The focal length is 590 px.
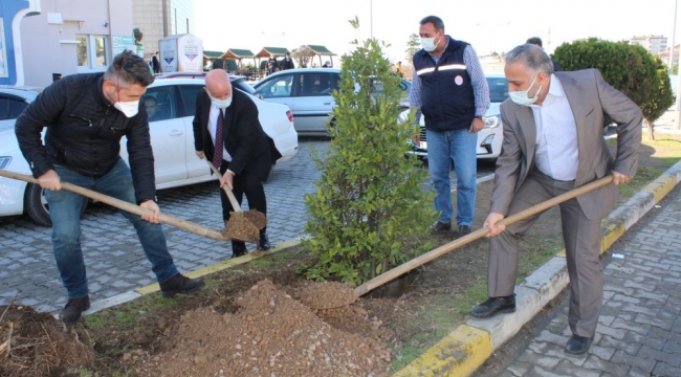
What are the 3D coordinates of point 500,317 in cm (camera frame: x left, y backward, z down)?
(-105, -390, 85)

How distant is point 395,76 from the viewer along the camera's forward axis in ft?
13.4

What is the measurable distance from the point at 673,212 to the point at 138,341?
670 centimetres

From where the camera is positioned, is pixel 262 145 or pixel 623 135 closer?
pixel 623 135

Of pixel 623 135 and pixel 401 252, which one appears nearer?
pixel 623 135

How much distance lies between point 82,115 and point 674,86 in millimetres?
28434

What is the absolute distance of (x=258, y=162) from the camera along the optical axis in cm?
525

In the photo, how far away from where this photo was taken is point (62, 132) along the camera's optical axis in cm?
376

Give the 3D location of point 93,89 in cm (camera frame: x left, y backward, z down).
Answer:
(153, -367, -61)

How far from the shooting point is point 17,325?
3.09 metres

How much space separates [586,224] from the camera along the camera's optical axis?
3.60 m

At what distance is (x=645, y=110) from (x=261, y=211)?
8.90 metres

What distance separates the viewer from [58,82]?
369 cm

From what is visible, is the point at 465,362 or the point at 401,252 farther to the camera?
the point at 401,252

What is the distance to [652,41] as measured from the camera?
39.1 m

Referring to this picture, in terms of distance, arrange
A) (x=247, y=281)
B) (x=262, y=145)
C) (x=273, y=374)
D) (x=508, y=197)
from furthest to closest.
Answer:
(x=262, y=145)
(x=247, y=281)
(x=508, y=197)
(x=273, y=374)

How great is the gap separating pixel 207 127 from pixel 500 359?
10.1 feet

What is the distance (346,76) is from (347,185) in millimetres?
755

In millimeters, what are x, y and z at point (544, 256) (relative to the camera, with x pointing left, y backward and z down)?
(-1792, -5199, 594)

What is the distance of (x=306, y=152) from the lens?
1235 centimetres

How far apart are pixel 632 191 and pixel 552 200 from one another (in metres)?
4.99

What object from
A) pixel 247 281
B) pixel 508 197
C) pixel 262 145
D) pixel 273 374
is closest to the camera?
pixel 273 374

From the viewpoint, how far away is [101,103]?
3682 mm
